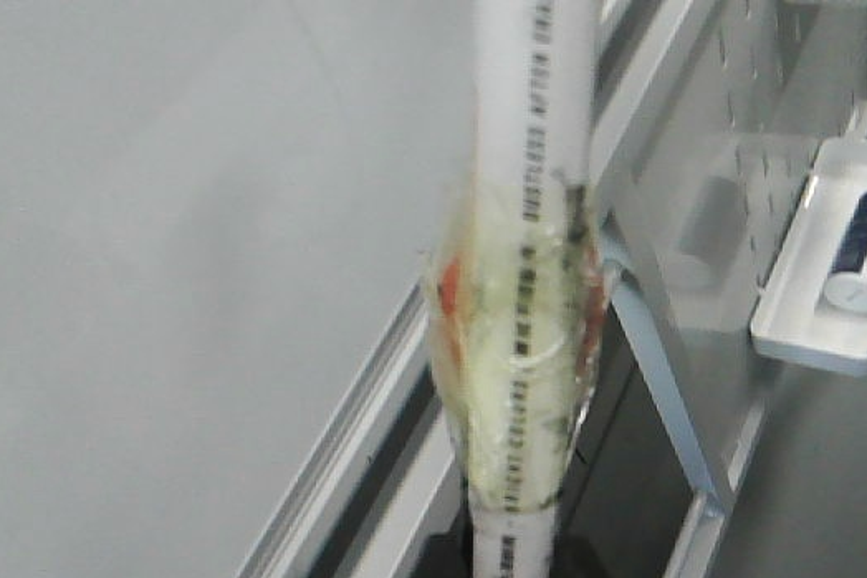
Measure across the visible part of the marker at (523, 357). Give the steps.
Real size ~ 2.1 cm
Edges: (432, 357), (598, 357)
Size in pixels = 598 - 432 = 166 px
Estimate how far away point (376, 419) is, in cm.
22.2
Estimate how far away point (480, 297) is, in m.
0.087
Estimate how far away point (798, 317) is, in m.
0.573
